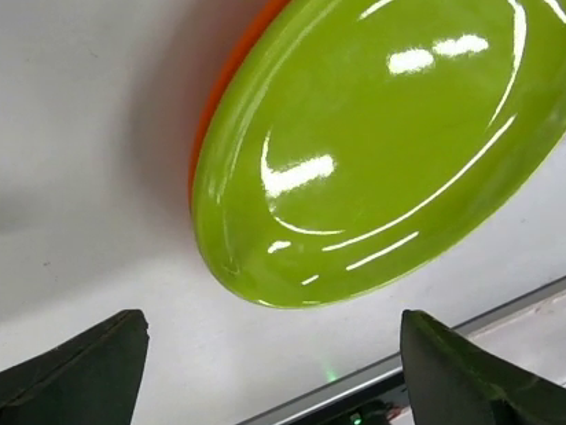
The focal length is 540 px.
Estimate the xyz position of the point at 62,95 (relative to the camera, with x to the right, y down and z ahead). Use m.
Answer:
(-0.051, -0.027, 0.128)

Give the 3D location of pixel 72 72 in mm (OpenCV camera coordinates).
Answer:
(-48, -31, 125)

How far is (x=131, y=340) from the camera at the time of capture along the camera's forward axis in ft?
0.448

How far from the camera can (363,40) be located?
0.492 ft

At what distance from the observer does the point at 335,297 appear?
8.50 inches

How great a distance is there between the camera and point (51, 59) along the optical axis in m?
0.121

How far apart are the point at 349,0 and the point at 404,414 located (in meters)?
0.446

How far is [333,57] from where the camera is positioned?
0.490 feet

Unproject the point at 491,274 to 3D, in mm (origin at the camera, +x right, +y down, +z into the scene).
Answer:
(136, 41, 347)

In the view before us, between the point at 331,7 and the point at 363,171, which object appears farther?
the point at 363,171

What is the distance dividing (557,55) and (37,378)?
18.3cm

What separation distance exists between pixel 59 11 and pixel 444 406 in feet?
0.369

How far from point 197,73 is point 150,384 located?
0.163 m

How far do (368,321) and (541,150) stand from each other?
0.467 feet

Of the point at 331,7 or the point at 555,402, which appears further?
the point at 331,7

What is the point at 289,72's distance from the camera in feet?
0.481

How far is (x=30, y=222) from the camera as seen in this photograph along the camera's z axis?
15.0 cm

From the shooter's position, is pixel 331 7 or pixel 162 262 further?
pixel 162 262

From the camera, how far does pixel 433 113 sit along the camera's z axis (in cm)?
18.7

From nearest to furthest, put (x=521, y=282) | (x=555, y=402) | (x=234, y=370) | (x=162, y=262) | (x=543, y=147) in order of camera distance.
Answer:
(x=555, y=402) → (x=162, y=262) → (x=543, y=147) → (x=234, y=370) → (x=521, y=282)

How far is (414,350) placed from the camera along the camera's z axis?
0.129m

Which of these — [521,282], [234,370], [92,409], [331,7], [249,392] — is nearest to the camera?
[92,409]

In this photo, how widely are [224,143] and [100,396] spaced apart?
65 mm
